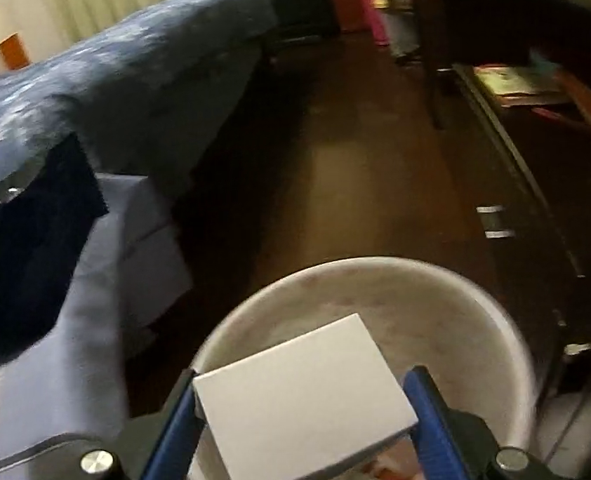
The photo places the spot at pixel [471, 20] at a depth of 27.0 inches.
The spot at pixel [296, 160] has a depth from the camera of 54.9 inches.
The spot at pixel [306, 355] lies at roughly 4.3 inches from the camera.
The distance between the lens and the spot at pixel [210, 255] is 43.7 inches.
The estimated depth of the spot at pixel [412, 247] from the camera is 36.9 inches.
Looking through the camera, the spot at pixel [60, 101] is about 23.7 inches away.
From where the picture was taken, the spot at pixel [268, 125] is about 66.1 inches away.
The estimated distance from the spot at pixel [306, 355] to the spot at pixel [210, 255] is 40.4 inches.
